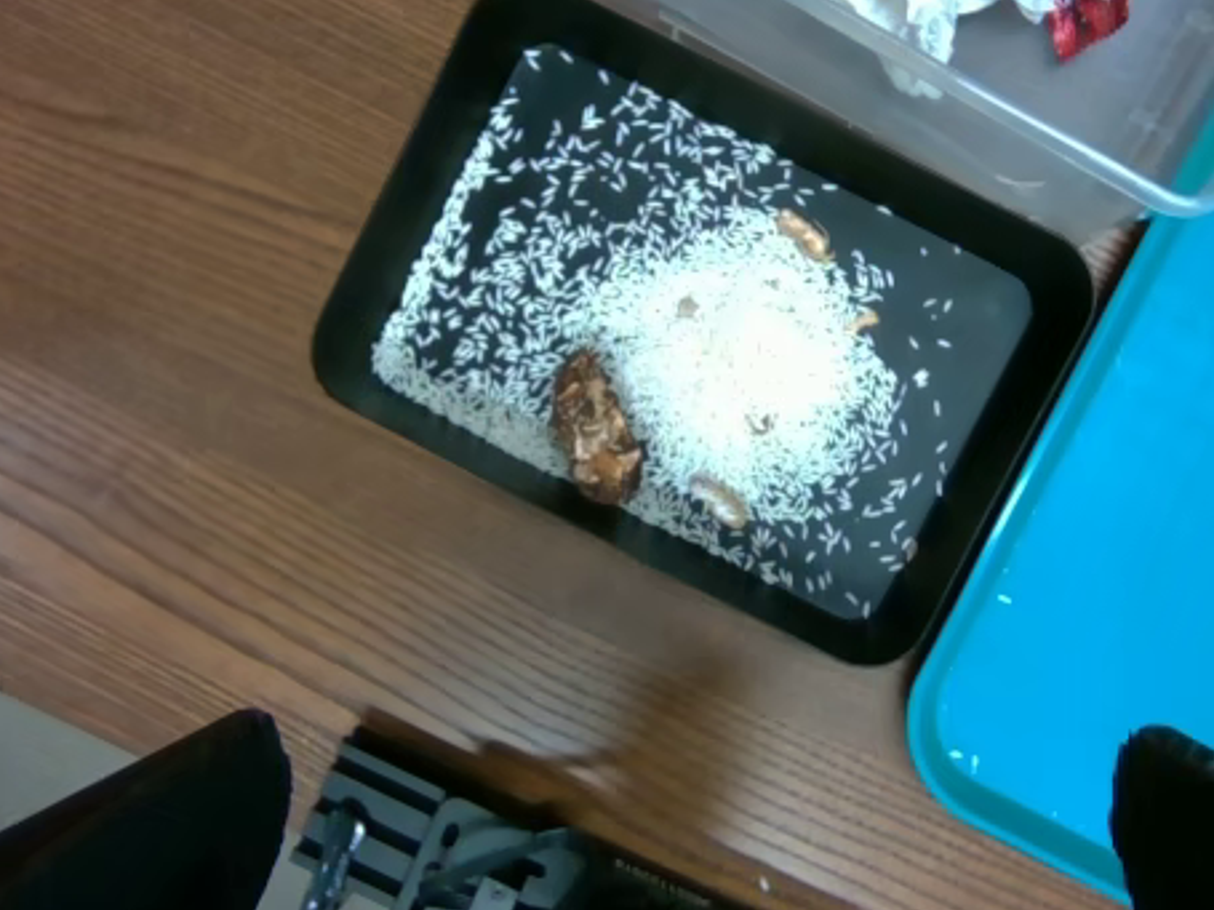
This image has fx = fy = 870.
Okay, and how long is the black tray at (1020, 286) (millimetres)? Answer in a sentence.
Along its longest axis, the black tray at (1020, 286) measures 284 mm.
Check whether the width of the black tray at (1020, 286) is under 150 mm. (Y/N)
N
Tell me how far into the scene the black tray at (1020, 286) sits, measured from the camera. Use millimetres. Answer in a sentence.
Measured from the camera, the black tray at (1020, 286) is 369 mm away.
